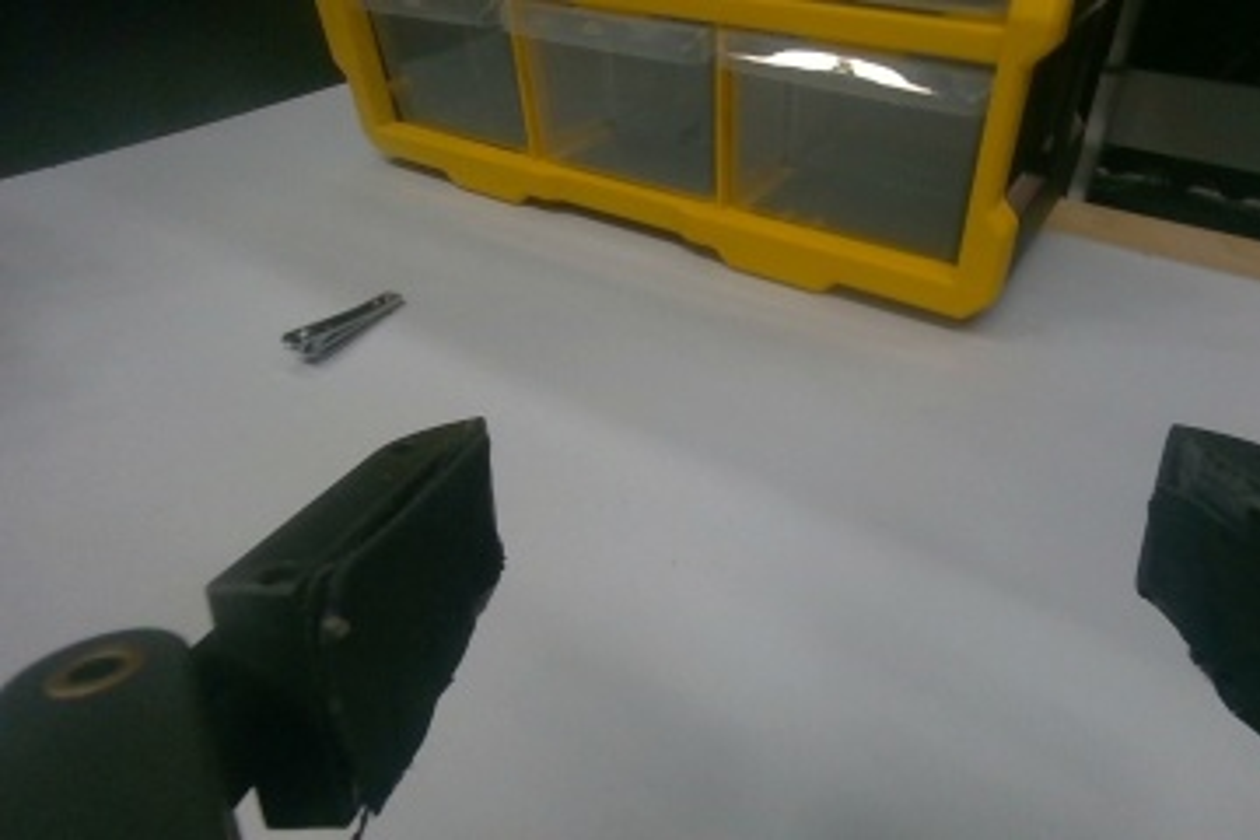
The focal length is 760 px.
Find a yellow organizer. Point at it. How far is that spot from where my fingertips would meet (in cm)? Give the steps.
Where the fingertips would meet: pixel (800, 463), depth ≈ 11.2 cm
Yellow organizer: pixel (841, 138), depth ≈ 31.8 cm
Ahead = object depth − fingertip depth = 31.8 − 11.2 = 20.6 cm
Right of the fingertips ≈ 3.3 cm
Down from the fingertips ≈ -12.4 cm
Total distance = √(ahead² + right² + down²) = √(20.6² + 3.3² + (-12.4)²) = 24.3 cm
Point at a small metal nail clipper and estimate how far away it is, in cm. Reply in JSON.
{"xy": [323, 337], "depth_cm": 31.4}
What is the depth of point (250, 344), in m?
0.32
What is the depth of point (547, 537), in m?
0.24
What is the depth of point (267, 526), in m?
0.24
